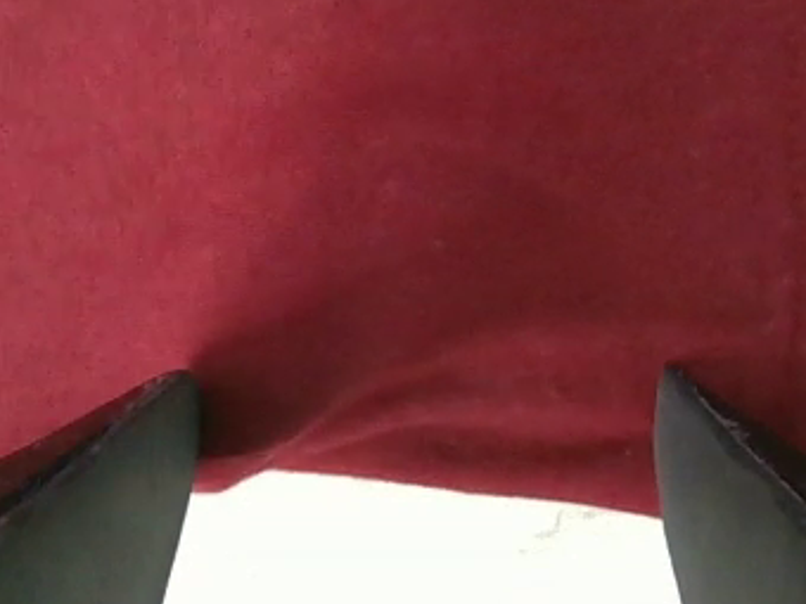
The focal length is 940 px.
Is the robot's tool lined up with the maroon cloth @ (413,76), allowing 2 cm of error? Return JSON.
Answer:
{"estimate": false}
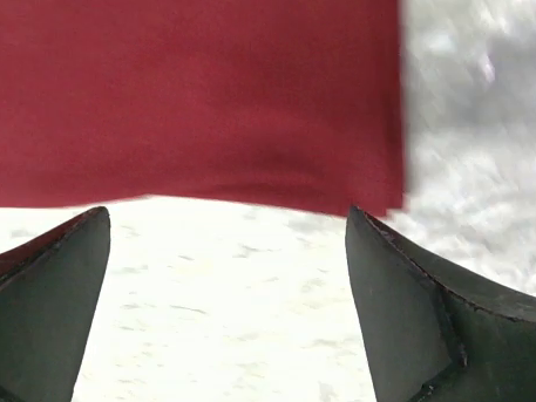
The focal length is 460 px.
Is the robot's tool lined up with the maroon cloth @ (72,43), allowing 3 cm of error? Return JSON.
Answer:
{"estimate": false}
